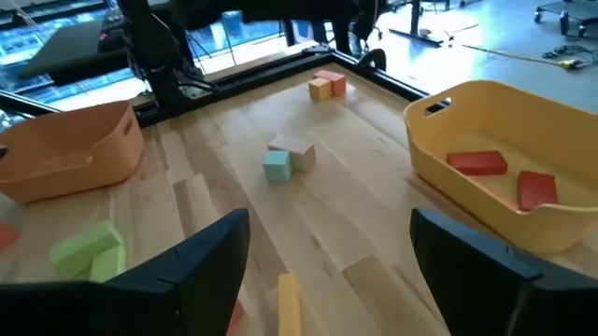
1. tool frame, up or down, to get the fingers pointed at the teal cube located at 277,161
It's down.
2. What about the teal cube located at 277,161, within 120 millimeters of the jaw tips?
No
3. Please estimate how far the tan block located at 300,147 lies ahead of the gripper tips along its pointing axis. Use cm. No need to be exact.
It's 30 centimeters.
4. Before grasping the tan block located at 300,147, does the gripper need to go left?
Yes
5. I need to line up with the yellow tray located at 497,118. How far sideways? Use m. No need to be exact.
It's 0.23 meters to the right.
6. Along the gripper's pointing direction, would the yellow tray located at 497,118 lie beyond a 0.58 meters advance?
No
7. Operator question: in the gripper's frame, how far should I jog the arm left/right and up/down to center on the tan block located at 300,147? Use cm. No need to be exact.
Go 2 centimeters to the left and 6 centimeters down.
